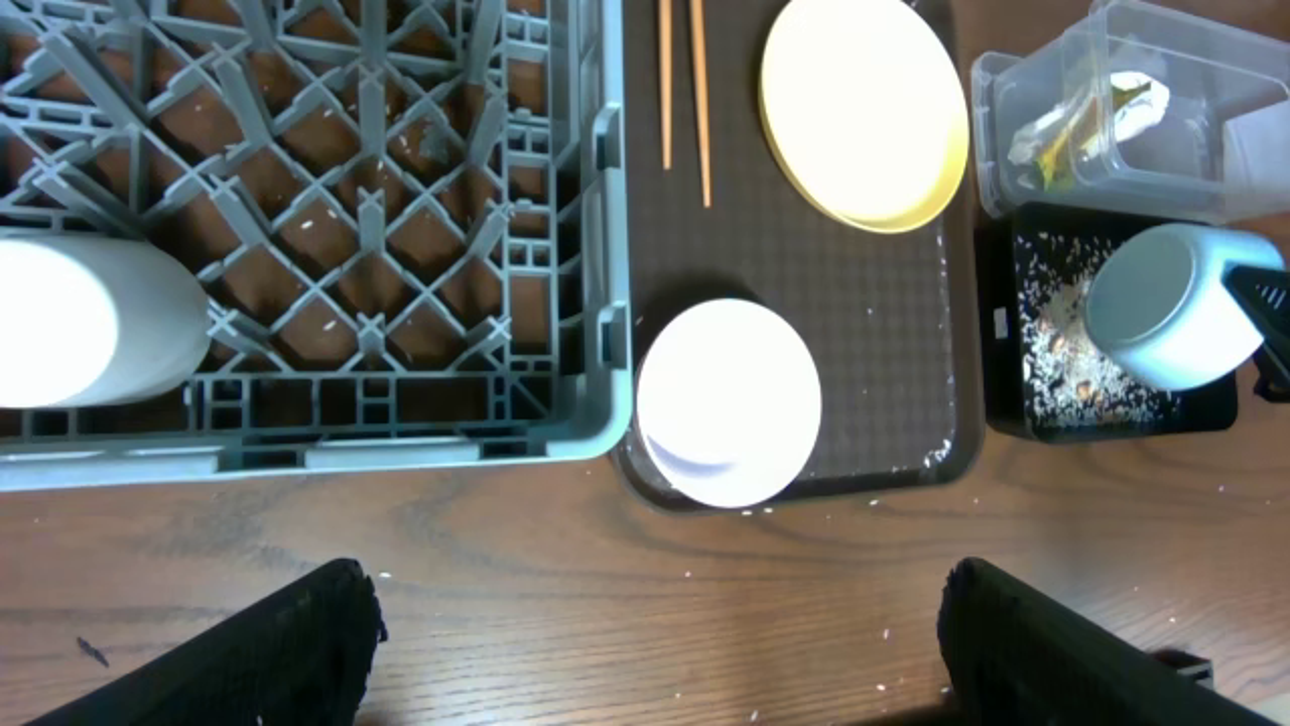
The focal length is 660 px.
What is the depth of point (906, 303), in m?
0.490
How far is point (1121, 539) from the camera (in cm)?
57.0
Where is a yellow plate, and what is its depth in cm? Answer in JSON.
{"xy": [861, 91], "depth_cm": 48.4}
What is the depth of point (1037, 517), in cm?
53.1
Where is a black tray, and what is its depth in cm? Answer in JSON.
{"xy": [871, 291], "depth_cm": 47.9}
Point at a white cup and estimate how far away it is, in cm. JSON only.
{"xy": [105, 343], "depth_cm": 22.6}
